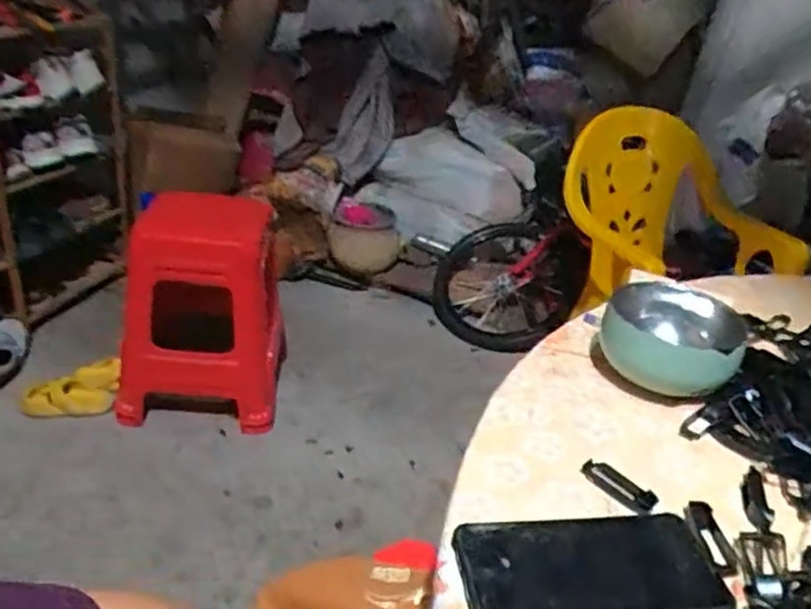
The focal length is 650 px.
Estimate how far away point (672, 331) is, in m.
0.579
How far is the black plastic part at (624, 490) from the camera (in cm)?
48.0
